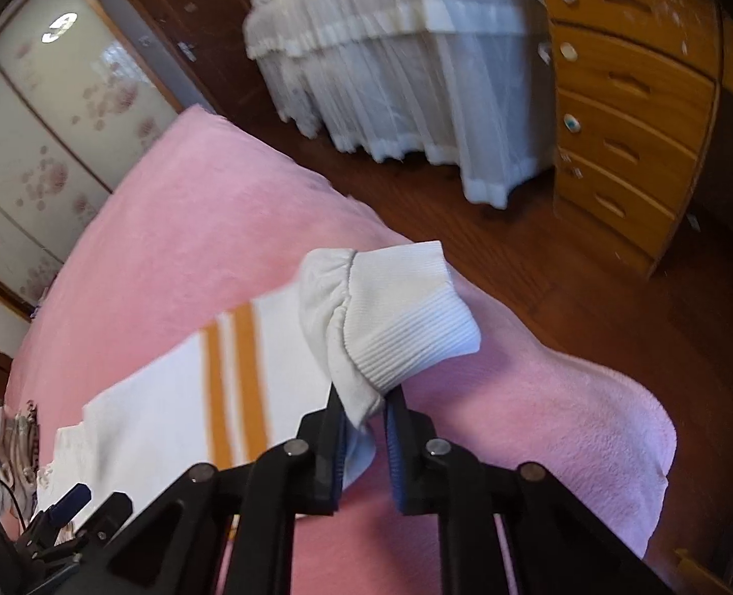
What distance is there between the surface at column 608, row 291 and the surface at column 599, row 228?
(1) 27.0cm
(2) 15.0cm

2

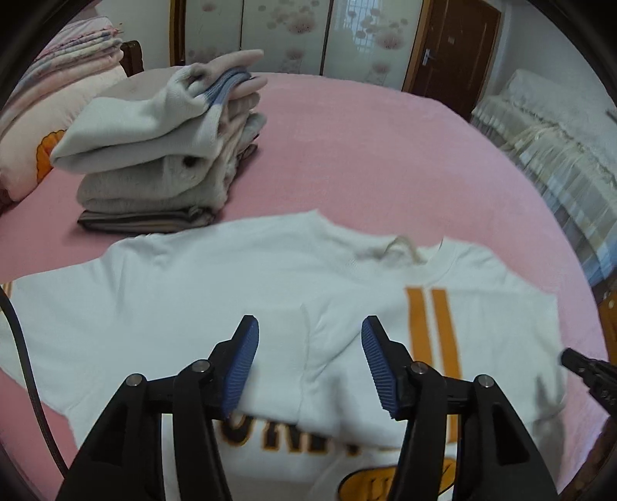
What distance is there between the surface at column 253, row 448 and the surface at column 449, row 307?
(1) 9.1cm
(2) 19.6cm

2

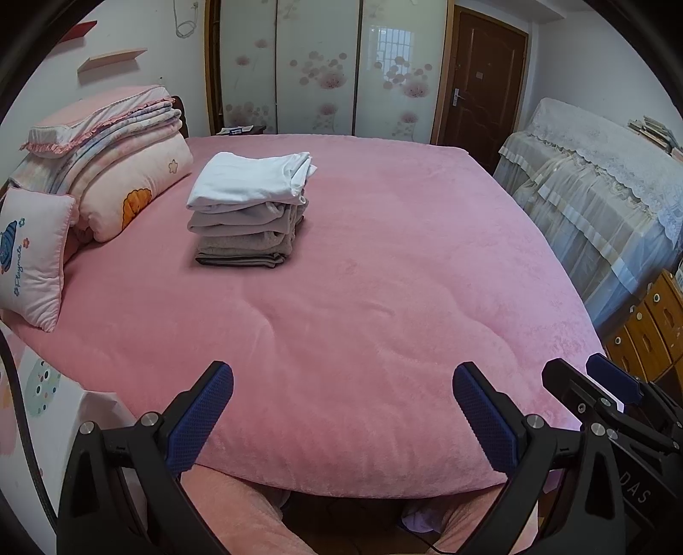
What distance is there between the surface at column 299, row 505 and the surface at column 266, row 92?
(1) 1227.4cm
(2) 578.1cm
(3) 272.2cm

3

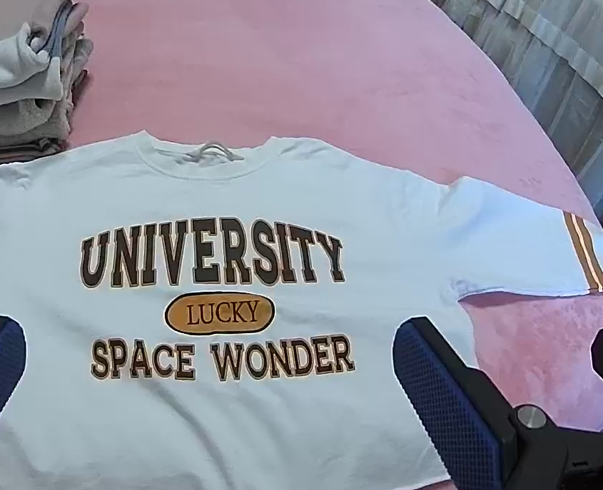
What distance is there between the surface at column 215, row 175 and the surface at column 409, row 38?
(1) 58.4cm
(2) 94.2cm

1

